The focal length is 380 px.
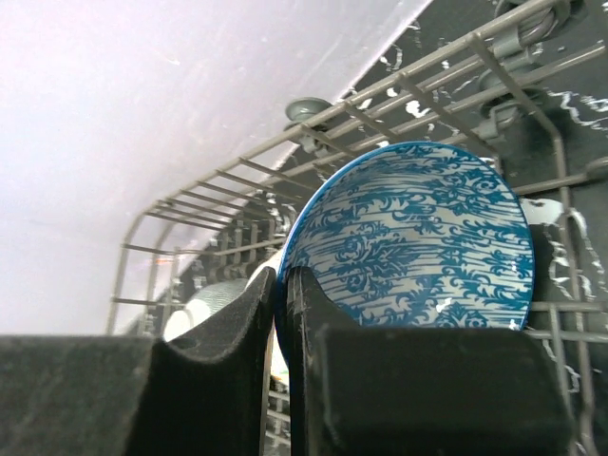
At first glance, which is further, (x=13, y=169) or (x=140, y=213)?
(x=140, y=213)

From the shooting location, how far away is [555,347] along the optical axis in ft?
0.551

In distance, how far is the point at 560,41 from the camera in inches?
7.66

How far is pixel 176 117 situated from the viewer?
0.317 meters

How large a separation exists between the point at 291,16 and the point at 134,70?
123 mm

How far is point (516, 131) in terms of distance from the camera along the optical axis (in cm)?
20.1

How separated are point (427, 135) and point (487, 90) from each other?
0.261ft

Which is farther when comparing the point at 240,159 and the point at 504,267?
the point at 240,159

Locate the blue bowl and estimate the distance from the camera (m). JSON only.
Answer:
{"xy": [418, 238], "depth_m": 0.182}

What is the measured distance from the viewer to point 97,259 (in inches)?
18.67

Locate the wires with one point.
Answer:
(418, 90)

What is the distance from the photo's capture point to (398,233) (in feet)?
0.588

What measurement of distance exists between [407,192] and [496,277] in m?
0.062

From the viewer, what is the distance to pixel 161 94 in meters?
0.298

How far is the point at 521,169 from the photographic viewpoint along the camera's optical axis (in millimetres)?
196

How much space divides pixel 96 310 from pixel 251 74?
484 millimetres

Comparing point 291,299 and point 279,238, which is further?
point 279,238

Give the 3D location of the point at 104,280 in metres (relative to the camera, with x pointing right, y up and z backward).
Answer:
(-0.281, -0.069, -0.521)

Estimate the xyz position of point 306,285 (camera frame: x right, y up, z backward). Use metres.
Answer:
(0.001, -0.018, -0.124)
